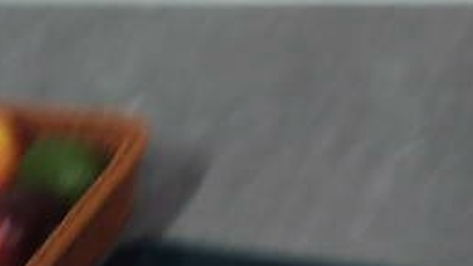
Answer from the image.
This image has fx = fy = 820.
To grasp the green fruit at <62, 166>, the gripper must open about 5.4 centimetres.
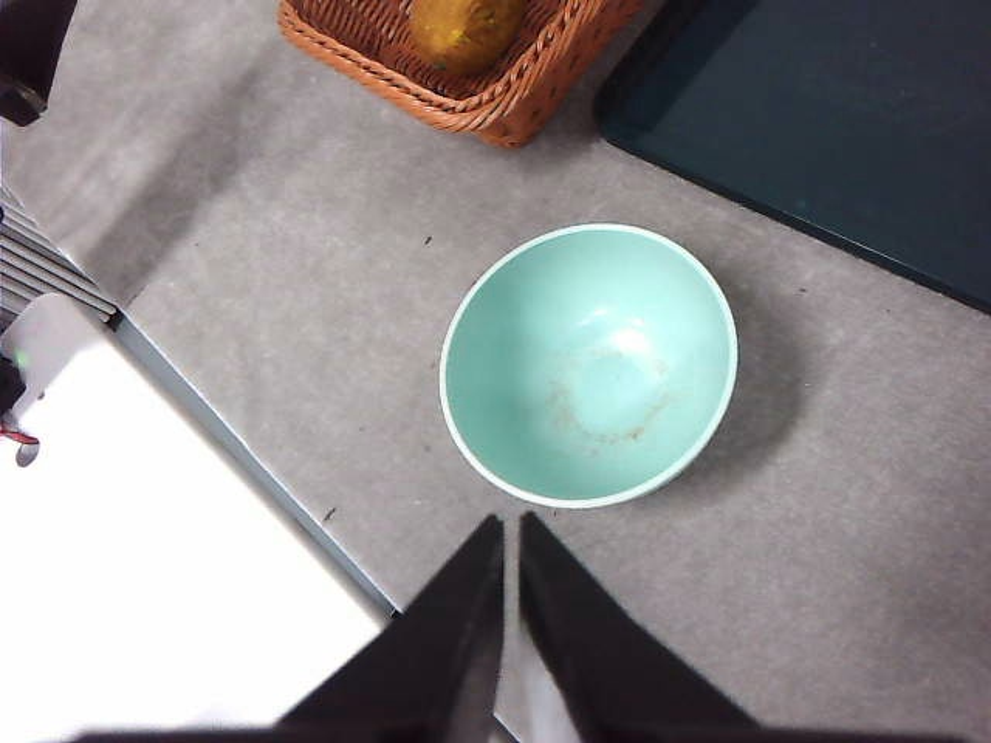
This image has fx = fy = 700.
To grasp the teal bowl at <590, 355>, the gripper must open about 11.9 centimetres.
